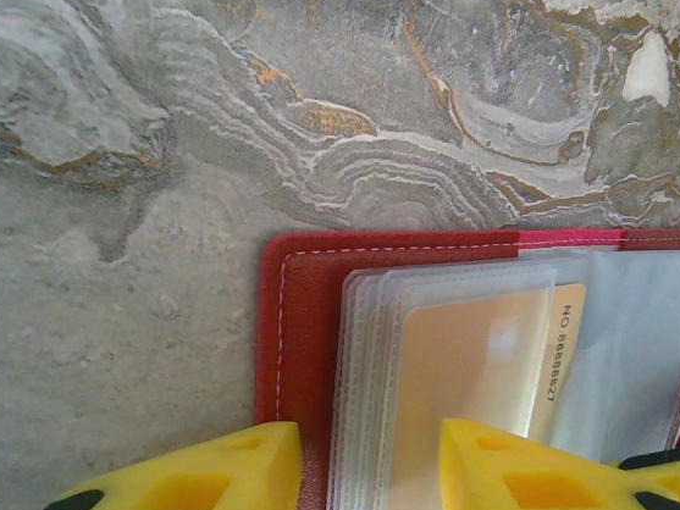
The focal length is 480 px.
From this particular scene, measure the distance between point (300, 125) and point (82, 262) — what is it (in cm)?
4.0

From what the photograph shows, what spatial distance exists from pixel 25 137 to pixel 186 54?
2.5cm

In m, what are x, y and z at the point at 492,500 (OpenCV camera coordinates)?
(0.020, 0.032, 0.060)

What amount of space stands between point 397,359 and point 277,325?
0.075ft

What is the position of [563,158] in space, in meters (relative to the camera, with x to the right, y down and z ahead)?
(0.054, -0.024, 0.114)

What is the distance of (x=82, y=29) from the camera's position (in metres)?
0.065

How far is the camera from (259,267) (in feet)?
0.277

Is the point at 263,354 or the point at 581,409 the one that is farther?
the point at 581,409

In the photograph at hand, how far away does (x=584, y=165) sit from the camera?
11.9 cm

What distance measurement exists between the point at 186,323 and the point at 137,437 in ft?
0.069

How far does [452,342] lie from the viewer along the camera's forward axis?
0.303ft

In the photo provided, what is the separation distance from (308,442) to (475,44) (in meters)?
0.085

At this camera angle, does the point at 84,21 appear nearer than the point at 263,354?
Yes

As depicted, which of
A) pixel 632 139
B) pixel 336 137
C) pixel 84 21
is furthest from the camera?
pixel 632 139

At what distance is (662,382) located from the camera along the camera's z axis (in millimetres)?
149

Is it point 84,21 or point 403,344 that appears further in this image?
point 403,344

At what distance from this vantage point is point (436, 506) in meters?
0.102

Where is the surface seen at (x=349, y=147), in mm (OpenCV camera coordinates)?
(2, -20, 87)

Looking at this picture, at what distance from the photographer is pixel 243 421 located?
0.293 feet

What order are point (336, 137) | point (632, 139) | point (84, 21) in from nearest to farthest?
1. point (84, 21)
2. point (336, 137)
3. point (632, 139)

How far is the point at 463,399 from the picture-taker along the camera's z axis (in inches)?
3.83

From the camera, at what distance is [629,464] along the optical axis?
0.454ft
